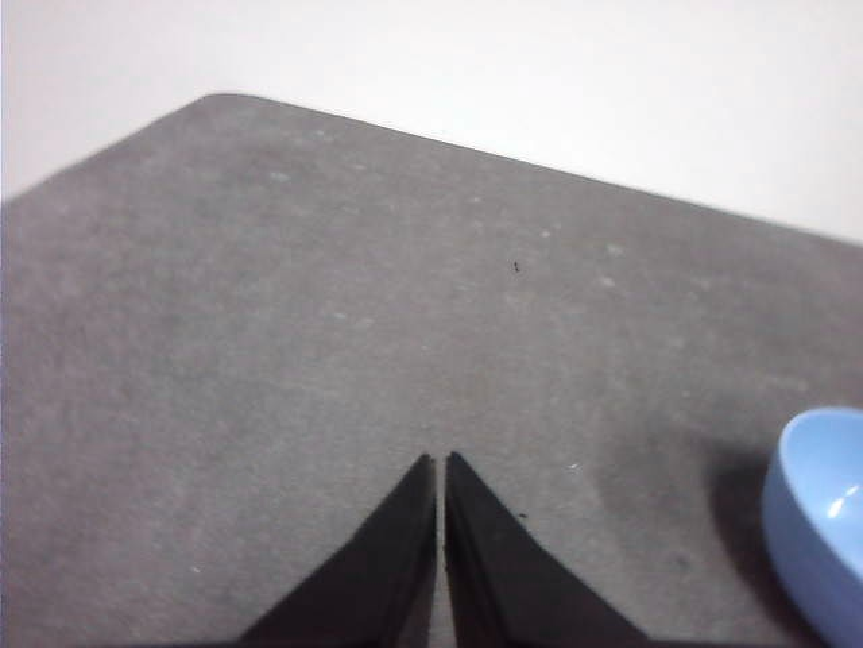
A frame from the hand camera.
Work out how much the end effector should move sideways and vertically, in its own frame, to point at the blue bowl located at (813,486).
right 0.179m and down 0.106m

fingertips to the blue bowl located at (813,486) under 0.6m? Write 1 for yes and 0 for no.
1

